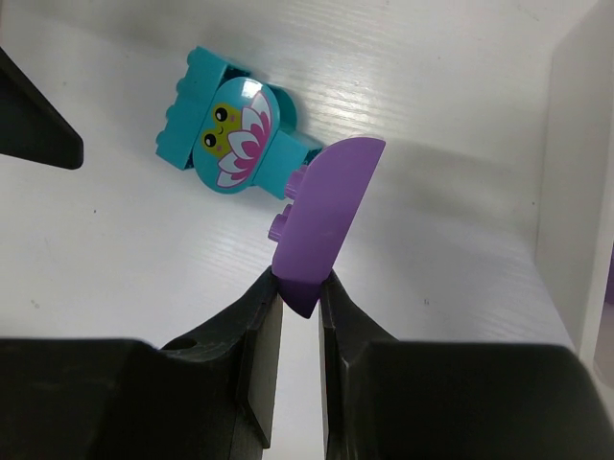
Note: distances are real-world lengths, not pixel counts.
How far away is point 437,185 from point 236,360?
6.78 inches

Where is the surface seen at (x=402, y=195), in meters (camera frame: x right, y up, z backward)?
(0.049, 0.018, -0.214)

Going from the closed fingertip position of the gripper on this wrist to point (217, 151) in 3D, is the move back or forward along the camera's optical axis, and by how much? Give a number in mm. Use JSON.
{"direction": "forward", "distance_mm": 52}

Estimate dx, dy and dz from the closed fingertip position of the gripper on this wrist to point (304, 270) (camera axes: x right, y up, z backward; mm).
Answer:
(2, 5, 26)

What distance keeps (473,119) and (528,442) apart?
0.194 m

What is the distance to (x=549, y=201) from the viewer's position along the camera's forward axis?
17.4 cm

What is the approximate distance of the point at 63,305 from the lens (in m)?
0.298

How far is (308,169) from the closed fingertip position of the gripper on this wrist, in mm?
51

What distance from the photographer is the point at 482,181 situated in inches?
7.96

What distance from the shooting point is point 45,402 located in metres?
0.030

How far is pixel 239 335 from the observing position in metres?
0.080

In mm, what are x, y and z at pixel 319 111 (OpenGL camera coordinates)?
(3, 66, -214)

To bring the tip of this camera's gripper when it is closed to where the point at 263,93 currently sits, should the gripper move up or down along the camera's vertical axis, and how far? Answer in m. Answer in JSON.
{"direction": "up", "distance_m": 0.086}

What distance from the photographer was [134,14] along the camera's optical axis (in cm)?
22.6

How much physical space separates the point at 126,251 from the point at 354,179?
0.716 ft

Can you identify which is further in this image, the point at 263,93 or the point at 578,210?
the point at 263,93

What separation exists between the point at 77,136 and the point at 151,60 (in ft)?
0.357

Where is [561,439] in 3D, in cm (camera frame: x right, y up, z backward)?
(1.9, -1.6, -2.9)

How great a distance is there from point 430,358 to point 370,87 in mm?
194

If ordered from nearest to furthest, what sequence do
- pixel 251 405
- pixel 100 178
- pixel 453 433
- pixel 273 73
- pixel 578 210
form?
pixel 453 433
pixel 251 405
pixel 578 210
pixel 273 73
pixel 100 178

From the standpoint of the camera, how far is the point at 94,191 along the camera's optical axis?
0.264m

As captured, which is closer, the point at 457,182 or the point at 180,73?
the point at 457,182

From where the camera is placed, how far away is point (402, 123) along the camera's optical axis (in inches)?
8.07

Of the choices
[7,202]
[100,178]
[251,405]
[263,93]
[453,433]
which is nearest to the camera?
[453,433]

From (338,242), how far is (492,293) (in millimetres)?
139

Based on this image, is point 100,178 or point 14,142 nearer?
point 14,142

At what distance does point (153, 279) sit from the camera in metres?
0.270
